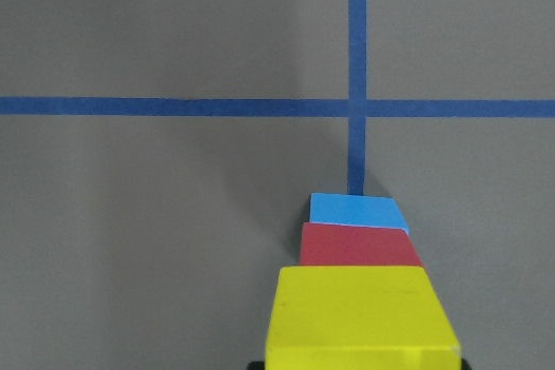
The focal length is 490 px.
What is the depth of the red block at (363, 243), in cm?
21.8
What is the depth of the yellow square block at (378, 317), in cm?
14.4
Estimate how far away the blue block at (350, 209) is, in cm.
25.8
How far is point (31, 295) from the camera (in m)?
0.287
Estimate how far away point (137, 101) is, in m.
0.272
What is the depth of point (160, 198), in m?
0.281
